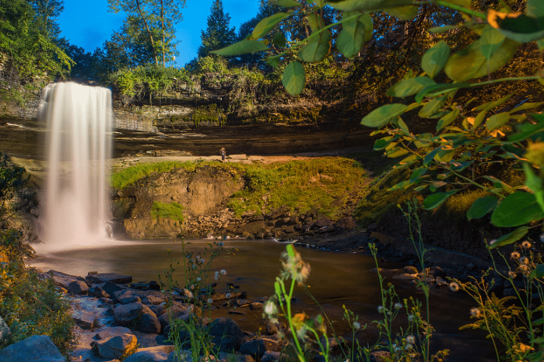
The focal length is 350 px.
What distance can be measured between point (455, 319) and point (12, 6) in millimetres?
25909

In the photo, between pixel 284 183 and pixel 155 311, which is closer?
pixel 155 311

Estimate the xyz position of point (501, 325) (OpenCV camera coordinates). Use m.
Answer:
(1.16, 0.73, 1.79)

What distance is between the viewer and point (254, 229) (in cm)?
1660

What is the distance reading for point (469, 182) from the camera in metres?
0.88

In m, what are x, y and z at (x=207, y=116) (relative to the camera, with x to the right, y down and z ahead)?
(-3.73, -3.73, 19.78)

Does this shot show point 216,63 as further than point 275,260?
Yes

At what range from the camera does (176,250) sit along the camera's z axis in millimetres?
12093

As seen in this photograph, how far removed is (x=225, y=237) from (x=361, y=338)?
12.1 metres

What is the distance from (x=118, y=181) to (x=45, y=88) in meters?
5.98

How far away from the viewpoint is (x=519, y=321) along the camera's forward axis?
499 centimetres

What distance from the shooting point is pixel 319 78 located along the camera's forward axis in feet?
65.0

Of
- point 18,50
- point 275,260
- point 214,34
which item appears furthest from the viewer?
point 214,34

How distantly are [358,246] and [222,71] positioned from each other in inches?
540

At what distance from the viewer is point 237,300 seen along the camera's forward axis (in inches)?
248

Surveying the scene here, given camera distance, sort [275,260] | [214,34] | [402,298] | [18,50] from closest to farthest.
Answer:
1. [402,298]
2. [275,260]
3. [18,50]
4. [214,34]

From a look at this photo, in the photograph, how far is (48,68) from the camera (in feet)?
62.9

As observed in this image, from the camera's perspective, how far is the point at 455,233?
8378 millimetres

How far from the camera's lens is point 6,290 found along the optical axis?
13.0ft

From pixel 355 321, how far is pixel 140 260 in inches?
414

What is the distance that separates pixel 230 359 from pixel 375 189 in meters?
14.5

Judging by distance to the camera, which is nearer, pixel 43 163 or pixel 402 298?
pixel 402 298

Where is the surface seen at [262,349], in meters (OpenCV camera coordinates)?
(-0.12, 1.91, 3.93)
